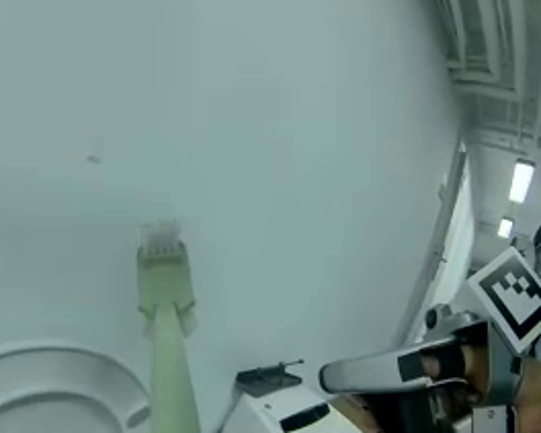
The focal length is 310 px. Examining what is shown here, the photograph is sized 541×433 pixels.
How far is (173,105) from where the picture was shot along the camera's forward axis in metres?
0.58

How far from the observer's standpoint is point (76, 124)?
0.43 meters

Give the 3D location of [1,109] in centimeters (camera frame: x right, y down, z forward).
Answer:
(-35.2, -18.1, 34.1)

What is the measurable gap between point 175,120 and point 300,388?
36.30 inches

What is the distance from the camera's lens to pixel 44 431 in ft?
0.74

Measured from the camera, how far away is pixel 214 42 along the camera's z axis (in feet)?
2.09

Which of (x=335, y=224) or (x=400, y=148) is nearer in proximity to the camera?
(x=335, y=224)

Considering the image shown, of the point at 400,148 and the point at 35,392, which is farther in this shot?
the point at 400,148

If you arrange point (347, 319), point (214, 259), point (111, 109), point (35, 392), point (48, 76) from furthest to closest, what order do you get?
point (347, 319), point (214, 259), point (111, 109), point (48, 76), point (35, 392)

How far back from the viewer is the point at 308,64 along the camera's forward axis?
35.96 inches

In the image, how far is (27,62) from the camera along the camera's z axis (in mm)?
364

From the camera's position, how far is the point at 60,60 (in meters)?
0.40

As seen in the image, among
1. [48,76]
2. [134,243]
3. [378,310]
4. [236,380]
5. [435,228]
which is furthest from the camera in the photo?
[435,228]

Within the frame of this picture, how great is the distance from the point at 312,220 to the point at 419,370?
2.802ft

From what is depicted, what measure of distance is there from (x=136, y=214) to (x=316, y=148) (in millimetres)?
629

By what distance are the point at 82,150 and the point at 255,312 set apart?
0.65 metres

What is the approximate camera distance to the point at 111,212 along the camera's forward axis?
1.631 feet

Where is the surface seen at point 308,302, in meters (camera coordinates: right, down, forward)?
(0.150, 0.313, 1.163)

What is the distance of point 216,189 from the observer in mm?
693

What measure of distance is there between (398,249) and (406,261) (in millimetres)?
321

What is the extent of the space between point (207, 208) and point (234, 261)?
0.559 feet

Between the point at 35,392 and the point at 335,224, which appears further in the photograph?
the point at 335,224

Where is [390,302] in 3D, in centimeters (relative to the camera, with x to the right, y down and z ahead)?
(84.9, 55.1, 215.1)
